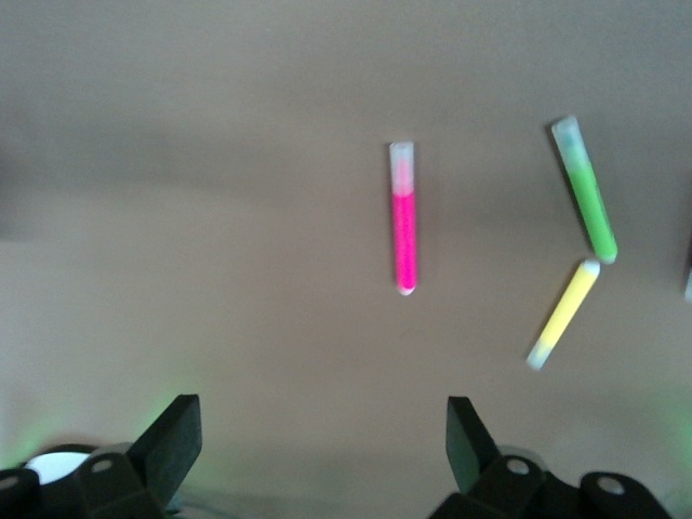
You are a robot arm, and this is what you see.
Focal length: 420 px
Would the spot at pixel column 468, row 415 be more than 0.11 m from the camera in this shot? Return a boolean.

true

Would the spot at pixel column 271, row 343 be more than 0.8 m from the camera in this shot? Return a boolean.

false

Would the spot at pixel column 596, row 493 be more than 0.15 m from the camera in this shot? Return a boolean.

false

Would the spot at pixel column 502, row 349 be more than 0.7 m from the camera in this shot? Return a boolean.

false

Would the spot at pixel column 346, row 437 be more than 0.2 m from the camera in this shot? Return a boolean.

true

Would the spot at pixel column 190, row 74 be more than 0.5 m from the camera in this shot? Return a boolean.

false

